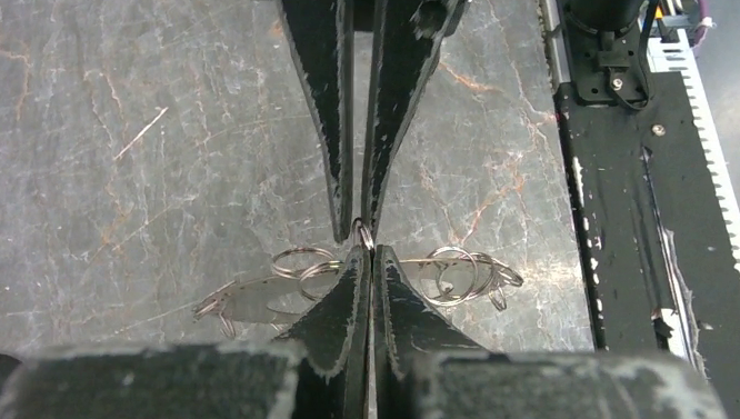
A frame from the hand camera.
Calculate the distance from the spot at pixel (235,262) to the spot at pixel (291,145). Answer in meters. roughly 0.117 meters
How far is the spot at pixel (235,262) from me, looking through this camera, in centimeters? roughly 40.6 centimeters
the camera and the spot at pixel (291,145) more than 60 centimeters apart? no
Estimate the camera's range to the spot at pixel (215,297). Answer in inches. roughly 15.4 inches
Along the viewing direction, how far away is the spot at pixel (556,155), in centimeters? roughly 41.8 centimeters
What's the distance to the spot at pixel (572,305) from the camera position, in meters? roughly 0.375 meters
